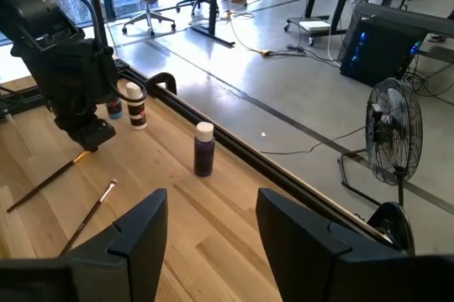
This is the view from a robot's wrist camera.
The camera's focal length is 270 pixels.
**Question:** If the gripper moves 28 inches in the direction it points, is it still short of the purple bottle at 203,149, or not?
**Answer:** no

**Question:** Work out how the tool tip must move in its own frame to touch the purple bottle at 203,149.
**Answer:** right by 0.4 inches; down by 3.9 inches; forward by 12.6 inches

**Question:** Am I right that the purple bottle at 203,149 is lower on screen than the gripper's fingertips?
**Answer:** no

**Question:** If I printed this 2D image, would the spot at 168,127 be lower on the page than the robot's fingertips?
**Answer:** no

